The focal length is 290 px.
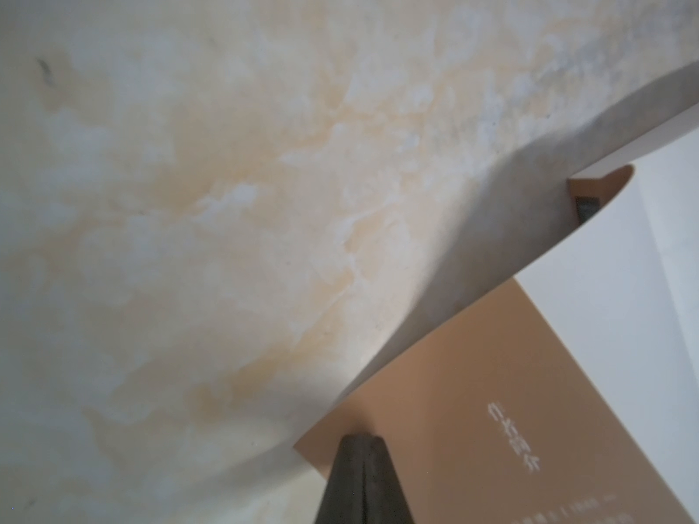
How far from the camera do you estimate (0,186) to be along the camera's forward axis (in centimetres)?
6.0

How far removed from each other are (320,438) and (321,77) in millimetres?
96

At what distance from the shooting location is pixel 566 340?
0.081 metres

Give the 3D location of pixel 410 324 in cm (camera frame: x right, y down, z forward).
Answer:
(1.9, 1.8, 9.3)

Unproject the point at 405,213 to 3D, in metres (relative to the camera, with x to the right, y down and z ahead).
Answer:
(0.016, -0.013, 0.085)

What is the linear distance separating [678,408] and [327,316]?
4.89 inches

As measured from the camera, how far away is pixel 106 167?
0.212 ft

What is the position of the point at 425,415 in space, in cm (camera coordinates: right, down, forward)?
(2.2, 4.2, 8.5)

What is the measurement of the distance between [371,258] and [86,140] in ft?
0.233

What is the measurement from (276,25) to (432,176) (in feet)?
0.171

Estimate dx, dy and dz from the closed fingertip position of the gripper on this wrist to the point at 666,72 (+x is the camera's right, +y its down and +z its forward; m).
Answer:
(0.106, -0.111, 0.004)

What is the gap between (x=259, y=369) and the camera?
8.3 cm

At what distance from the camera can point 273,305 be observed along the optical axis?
81mm

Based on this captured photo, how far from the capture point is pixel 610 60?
92 mm

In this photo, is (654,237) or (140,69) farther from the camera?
(654,237)

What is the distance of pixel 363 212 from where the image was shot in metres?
0.082

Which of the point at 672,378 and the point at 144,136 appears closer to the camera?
the point at 144,136

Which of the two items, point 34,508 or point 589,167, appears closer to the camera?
point 34,508

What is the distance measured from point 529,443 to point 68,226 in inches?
5.06

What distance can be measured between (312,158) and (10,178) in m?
0.064

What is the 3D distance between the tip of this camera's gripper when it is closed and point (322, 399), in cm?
1.5

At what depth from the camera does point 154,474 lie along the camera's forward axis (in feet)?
0.266

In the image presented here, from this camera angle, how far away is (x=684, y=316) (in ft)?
0.326

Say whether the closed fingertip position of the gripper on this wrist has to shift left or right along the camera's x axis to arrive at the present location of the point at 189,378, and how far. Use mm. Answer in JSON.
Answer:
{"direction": "left", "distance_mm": 42}
